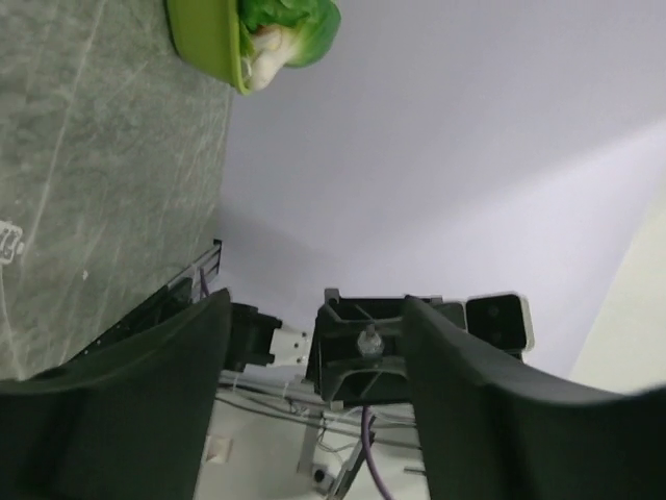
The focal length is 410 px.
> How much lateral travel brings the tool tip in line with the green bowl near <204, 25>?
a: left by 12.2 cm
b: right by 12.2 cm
a
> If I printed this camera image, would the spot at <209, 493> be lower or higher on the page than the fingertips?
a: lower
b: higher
a
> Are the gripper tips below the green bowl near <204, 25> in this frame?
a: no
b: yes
b
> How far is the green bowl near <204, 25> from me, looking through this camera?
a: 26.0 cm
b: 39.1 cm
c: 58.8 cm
b
